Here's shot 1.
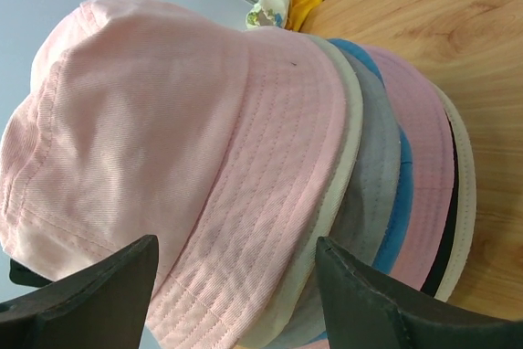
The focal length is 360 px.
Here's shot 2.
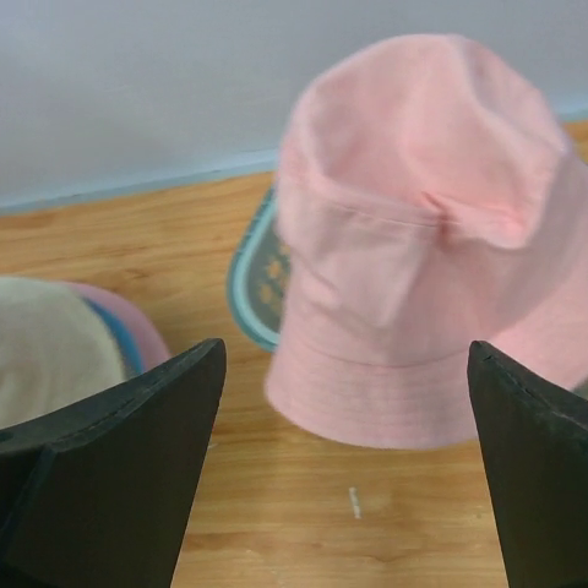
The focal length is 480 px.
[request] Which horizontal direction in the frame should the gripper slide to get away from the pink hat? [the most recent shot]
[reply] left
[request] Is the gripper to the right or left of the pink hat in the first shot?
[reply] right
